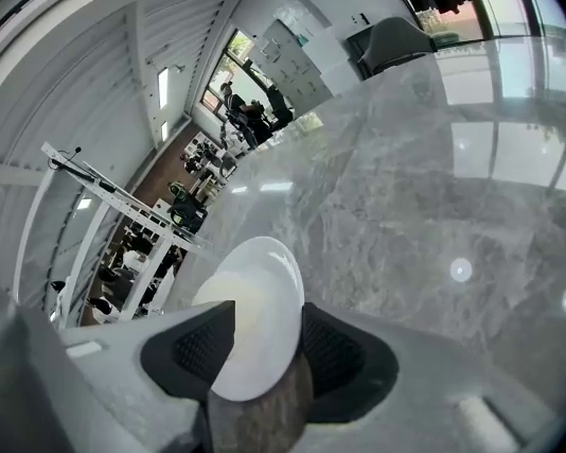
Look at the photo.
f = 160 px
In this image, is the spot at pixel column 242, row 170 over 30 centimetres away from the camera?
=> Yes
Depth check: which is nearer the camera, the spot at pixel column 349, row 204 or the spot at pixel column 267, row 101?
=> The spot at pixel column 349, row 204
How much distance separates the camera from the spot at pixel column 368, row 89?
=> ~21.5 centimetres
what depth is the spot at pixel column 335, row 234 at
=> ~12.7 centimetres
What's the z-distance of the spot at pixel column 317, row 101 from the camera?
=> ~235.8 centimetres
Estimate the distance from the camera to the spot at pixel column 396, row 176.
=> ~11.2 centimetres
